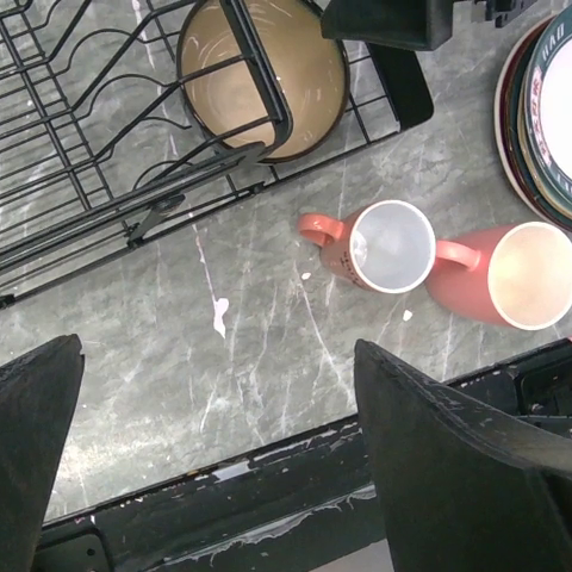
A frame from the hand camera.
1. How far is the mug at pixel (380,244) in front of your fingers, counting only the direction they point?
~209 mm.
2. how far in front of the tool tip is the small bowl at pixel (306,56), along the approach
~269 mm.
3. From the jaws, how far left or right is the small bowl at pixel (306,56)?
Right: 52 mm.
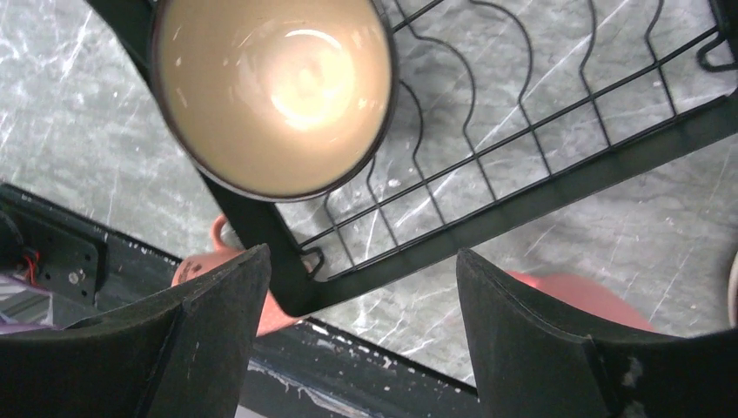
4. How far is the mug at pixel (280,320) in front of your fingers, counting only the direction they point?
~26 mm.
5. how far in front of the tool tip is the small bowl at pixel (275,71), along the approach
~125 mm.
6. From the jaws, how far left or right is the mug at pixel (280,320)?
Left: 60 mm.
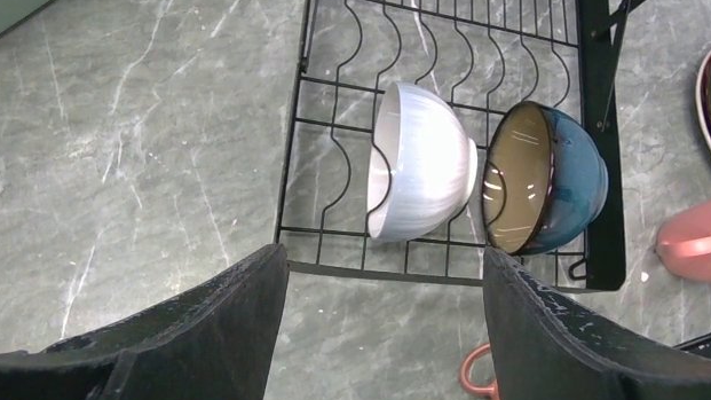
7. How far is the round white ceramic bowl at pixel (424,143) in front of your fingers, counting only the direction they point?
~149 mm.
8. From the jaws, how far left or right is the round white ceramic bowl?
Right: 18 mm.
